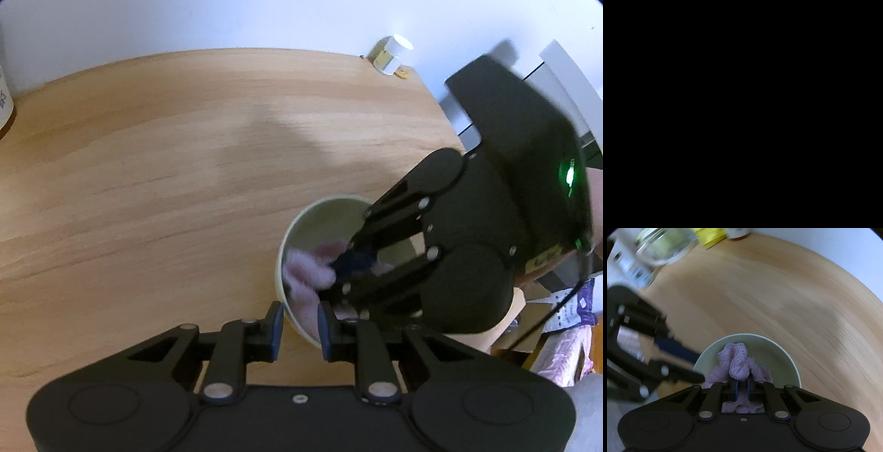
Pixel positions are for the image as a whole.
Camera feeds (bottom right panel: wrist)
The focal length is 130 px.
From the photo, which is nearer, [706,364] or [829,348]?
[706,364]

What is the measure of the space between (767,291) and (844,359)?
7.09 inches

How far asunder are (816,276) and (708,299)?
0.774ft

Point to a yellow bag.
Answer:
(710, 234)

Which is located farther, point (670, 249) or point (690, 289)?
point (670, 249)

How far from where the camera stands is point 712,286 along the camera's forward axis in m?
0.264

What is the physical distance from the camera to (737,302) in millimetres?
232

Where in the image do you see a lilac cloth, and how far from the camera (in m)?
(737, 363), 0.123 m

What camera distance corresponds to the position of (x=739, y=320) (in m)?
0.220

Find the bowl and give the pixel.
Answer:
[772, 353]

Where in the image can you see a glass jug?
(665, 250)

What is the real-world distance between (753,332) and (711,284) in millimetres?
162

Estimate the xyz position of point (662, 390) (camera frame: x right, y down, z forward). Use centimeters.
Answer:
(-17.0, 9.1, 23.2)

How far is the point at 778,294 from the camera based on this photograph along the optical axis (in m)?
0.214

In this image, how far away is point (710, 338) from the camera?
0.749 feet

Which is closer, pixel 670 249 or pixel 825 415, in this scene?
pixel 825 415

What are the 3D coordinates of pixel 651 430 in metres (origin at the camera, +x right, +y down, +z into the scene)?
(-0.037, 0.034, 0.036)

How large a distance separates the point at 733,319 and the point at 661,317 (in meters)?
0.134

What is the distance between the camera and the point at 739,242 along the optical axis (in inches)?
11.60

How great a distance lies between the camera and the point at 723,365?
13.2 cm

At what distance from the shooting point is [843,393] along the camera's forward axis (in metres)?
0.143
